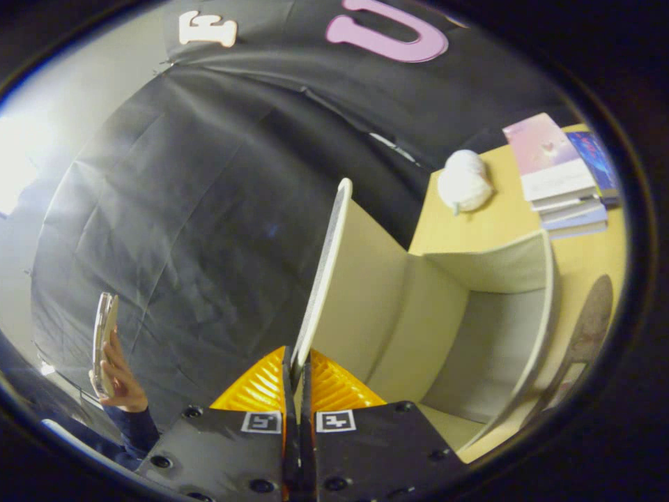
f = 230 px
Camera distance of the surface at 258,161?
59.1 cm or so.
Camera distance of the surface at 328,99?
64.6 cm or so.
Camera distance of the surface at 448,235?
51.2 cm or so.
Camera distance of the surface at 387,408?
6.4 cm or so.
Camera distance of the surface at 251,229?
58.3 cm or so.
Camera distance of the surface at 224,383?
52.8 cm or so.
